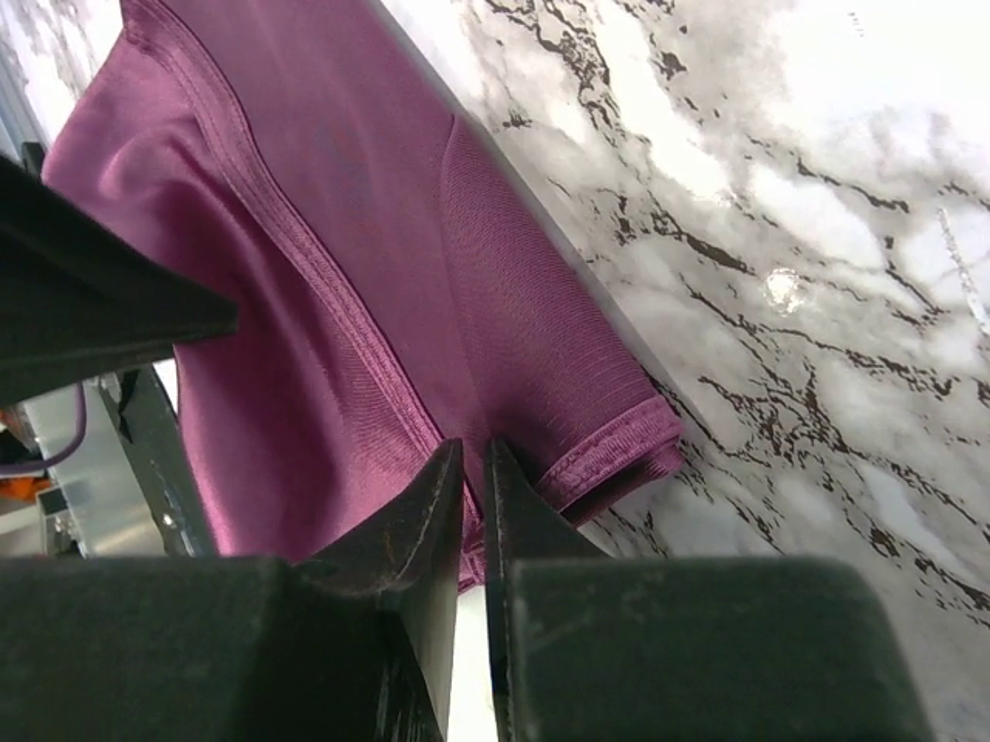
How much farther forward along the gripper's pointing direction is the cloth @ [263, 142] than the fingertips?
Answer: The remaining forward travel before the fingers are even with the cloth @ [263, 142] is 96 mm.
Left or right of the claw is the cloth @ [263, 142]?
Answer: Relative to my fingers, the cloth @ [263, 142] is on my left.
